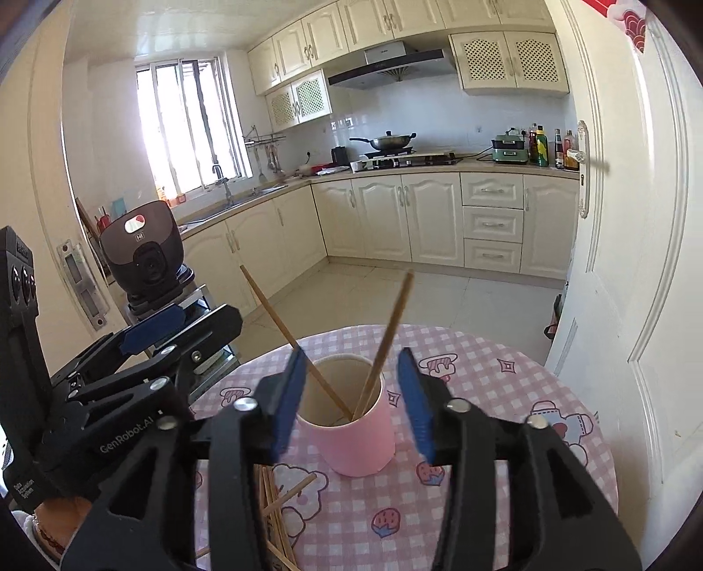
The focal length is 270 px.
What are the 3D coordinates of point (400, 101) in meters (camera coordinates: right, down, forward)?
(0.398, -1.486, 1.799)

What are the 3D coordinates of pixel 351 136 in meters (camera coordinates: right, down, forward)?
(0.001, -1.353, 2.196)

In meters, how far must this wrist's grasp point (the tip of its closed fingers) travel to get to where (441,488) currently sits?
0.185

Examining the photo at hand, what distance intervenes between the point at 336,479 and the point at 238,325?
0.201m

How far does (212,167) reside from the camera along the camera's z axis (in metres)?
1.882

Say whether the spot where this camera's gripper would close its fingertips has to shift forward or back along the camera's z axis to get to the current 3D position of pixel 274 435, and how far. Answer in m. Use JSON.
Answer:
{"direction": "back", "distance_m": 0.059}

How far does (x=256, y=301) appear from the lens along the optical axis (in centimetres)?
180.1

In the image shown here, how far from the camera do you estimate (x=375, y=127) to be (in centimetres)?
203.8

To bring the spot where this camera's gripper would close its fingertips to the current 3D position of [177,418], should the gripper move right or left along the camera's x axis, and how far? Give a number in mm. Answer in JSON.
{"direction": "left", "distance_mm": 57}

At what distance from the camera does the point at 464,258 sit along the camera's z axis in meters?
1.723

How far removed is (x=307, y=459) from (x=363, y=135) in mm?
2426

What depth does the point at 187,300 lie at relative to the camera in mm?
796

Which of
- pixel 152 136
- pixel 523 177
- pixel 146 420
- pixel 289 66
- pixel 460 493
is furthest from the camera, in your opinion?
pixel 289 66

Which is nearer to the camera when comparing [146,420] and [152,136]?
[146,420]

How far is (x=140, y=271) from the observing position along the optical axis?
2.101 ft

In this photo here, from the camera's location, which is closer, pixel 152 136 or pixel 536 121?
pixel 536 121

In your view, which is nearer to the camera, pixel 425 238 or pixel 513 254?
pixel 513 254

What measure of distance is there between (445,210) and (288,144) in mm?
1771

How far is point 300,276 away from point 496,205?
60.12 inches

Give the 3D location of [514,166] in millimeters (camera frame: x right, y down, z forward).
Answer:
(947, -692, 1258)

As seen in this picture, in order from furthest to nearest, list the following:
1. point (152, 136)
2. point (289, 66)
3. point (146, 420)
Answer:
1. point (289, 66)
2. point (152, 136)
3. point (146, 420)

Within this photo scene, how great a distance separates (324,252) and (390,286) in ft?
2.496

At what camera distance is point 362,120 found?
2057mm

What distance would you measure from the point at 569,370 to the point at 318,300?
159.6cm

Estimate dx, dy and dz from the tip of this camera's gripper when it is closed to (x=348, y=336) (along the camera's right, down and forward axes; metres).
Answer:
(-0.006, 0.043, 0.290)

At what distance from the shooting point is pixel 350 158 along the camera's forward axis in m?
2.311

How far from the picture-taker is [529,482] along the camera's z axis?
4.4 centimetres
